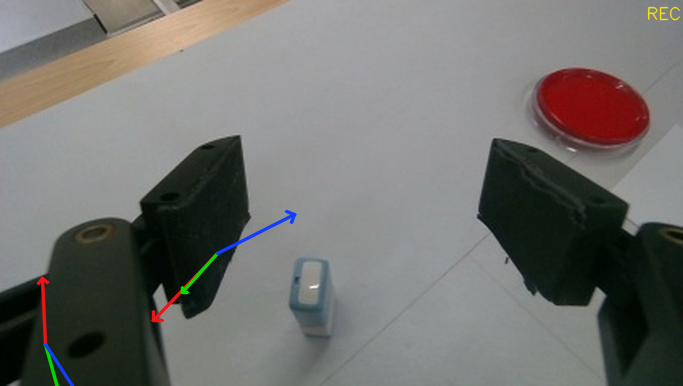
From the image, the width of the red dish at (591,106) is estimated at 7.9cm.
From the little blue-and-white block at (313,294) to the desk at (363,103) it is 17.9cm.
